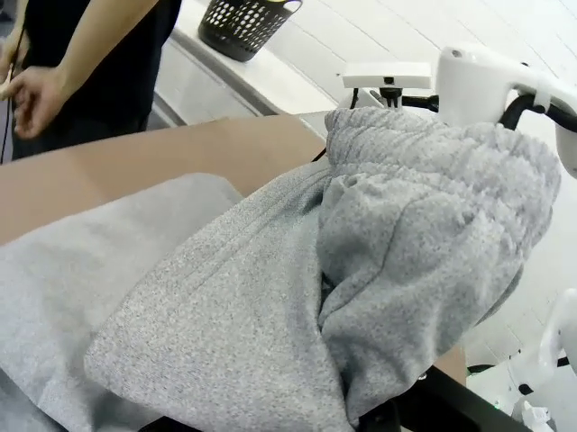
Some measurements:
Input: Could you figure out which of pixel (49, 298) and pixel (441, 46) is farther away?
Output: pixel (441, 46)
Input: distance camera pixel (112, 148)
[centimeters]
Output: 29.7
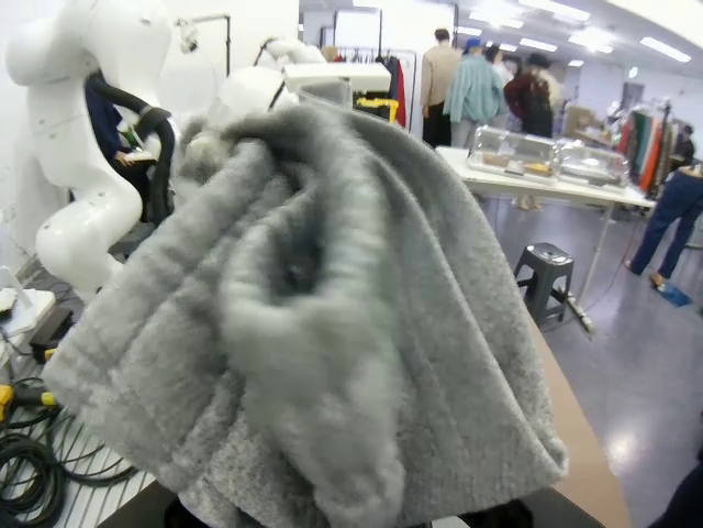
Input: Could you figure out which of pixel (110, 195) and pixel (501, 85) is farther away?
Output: pixel (501, 85)
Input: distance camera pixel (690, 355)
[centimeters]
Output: 185.3
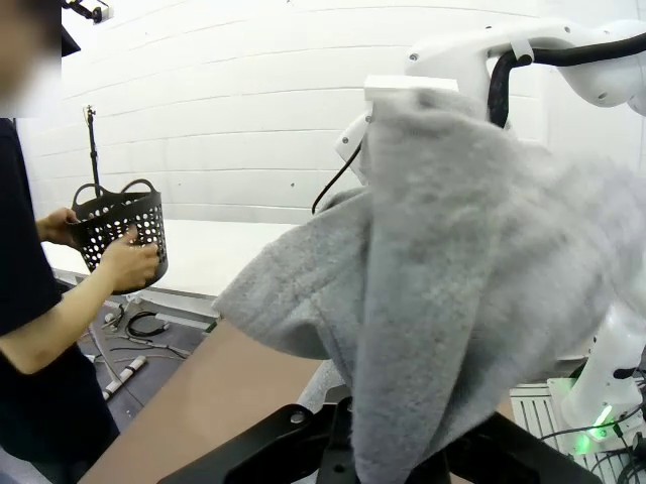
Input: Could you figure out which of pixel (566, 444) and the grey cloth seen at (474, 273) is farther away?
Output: pixel (566, 444)
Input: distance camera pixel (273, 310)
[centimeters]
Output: 8.8
